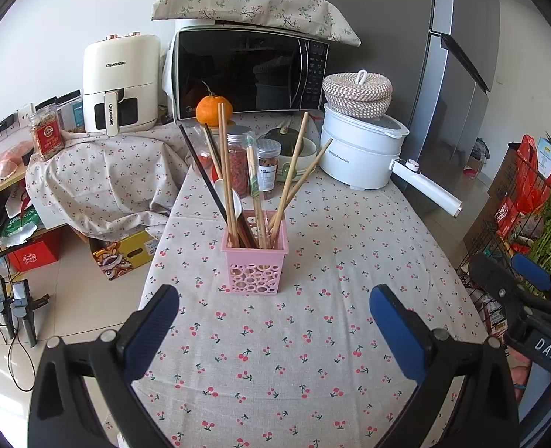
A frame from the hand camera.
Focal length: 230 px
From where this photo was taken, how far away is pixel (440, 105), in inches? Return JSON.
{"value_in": 18.9}

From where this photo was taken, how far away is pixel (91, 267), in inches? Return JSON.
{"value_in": 24.3}

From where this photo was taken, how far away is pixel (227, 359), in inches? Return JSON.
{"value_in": 9.5}

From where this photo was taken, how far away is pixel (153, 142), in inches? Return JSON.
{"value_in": 20.1}

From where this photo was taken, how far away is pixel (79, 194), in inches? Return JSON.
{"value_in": 17.6}

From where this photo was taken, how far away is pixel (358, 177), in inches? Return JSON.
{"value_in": 20.8}

